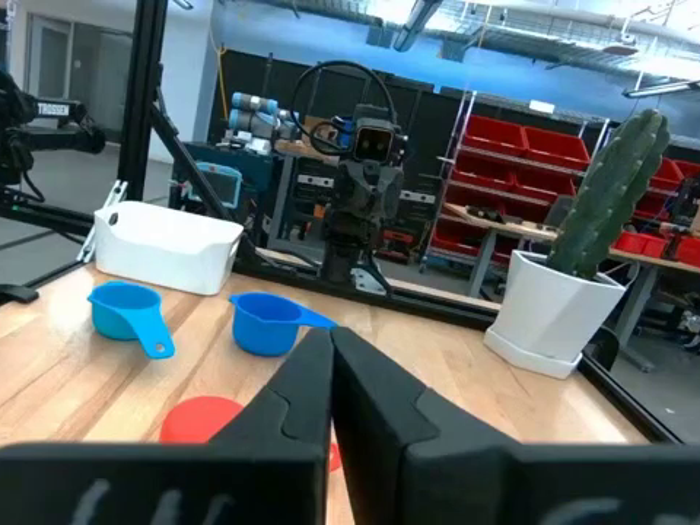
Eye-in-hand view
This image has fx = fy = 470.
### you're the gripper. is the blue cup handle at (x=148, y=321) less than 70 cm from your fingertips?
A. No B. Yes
B

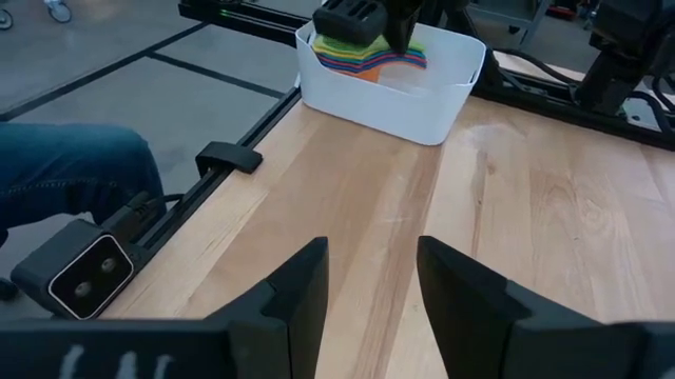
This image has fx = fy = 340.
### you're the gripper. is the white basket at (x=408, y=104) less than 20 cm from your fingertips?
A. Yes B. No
B

